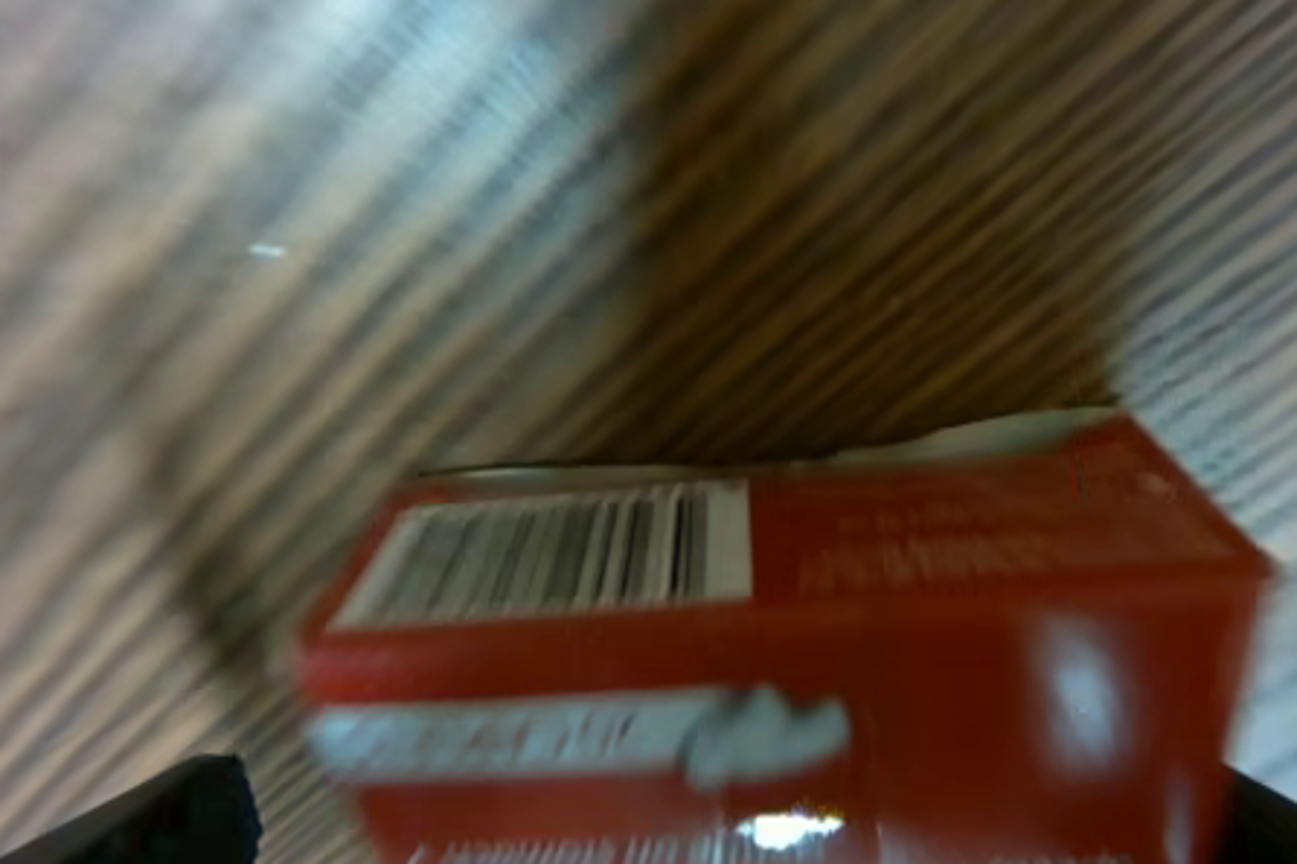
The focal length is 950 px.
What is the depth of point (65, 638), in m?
0.104
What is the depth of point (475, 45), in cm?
7.5
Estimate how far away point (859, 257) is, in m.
0.082
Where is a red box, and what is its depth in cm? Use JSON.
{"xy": [772, 728], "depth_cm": 6.8}
